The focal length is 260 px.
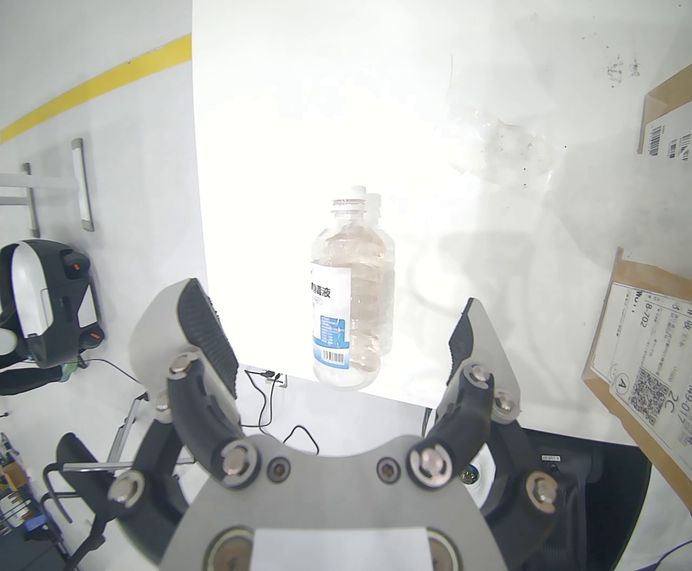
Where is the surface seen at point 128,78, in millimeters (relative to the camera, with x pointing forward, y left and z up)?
(1063, 935, 939)

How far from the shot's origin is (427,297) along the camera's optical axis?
0.25m

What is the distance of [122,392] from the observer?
1526 millimetres

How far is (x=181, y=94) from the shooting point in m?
0.99

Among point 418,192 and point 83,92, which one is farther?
point 83,92

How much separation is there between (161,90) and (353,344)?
1.40m

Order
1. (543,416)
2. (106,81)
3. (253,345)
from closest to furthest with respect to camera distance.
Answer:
(543,416) < (253,345) < (106,81)

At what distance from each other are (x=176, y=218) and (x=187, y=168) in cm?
22.0

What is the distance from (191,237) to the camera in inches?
43.75

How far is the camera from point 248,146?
0.28m

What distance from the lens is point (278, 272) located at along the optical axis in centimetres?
30.0

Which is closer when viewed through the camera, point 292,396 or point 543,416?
point 543,416

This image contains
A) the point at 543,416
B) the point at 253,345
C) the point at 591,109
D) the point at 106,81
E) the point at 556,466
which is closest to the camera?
the point at 591,109

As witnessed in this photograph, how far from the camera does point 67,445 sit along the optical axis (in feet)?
3.37

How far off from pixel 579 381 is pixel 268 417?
121.5 cm

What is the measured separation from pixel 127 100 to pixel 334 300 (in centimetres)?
154.7

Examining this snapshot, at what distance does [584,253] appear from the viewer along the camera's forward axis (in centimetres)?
19.8

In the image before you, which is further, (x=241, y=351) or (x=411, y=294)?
(x=241, y=351)

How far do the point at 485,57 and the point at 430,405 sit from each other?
0.32 meters

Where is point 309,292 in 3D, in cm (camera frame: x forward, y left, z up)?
(29.2, 3.0, -0.6)

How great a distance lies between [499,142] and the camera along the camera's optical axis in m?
0.20

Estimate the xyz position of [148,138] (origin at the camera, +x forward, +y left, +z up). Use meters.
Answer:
(1.087, 0.827, 0.657)

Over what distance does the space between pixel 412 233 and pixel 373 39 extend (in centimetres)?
17.4
